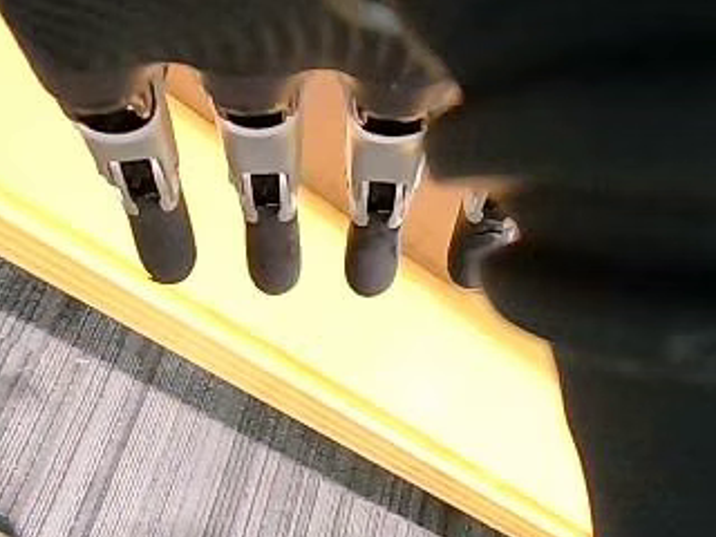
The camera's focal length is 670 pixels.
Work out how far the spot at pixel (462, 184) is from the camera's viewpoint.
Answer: 0.07 metres
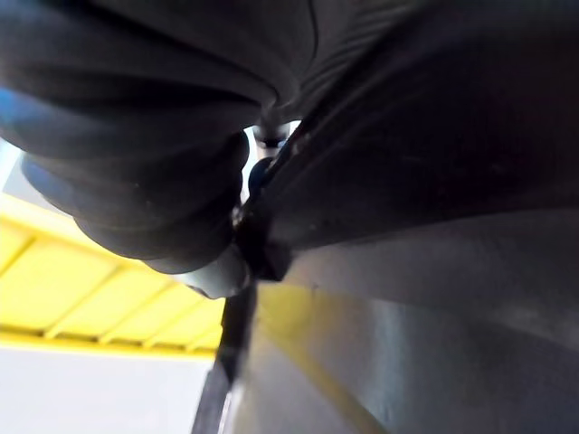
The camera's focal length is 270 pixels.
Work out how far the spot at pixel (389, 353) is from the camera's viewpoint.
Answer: 0.07 metres
